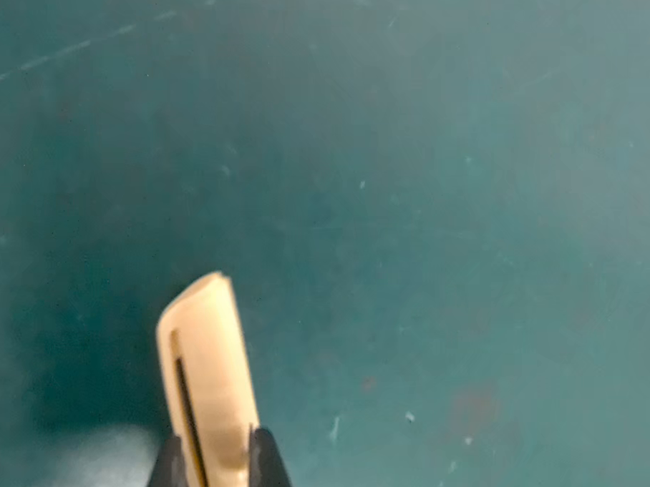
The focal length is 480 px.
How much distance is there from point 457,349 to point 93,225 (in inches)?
4.03

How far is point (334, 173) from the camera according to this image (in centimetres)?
12.1

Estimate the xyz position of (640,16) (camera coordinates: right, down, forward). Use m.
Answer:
(0.092, -0.066, 0.168)

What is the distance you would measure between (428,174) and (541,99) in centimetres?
4.3

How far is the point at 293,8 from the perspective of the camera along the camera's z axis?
11.0 centimetres

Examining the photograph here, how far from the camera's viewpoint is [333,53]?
0.12 m

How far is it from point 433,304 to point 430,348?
0.01 metres

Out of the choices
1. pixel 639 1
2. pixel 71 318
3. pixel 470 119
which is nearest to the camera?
pixel 71 318

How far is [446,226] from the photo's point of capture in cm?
14.0

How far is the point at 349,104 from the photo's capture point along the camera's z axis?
12.1cm

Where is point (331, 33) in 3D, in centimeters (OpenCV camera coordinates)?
(0.1, -4.7, 11.6)

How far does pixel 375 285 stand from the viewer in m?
0.13

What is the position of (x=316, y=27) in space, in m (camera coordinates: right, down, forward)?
(-0.002, -0.048, 0.114)

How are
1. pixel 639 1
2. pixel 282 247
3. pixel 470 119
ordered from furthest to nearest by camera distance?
pixel 639 1 > pixel 470 119 > pixel 282 247

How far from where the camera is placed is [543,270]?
0.16 m

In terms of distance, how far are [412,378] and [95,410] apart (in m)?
0.08

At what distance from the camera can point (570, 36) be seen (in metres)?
0.15

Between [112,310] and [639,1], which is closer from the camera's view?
[112,310]

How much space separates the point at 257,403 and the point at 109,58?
0.08 m

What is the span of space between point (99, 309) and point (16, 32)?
0.182 ft

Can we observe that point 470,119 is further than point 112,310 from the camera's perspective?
Yes

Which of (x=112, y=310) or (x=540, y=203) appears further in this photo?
(x=540, y=203)

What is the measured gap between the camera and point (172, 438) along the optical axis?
0.10 meters
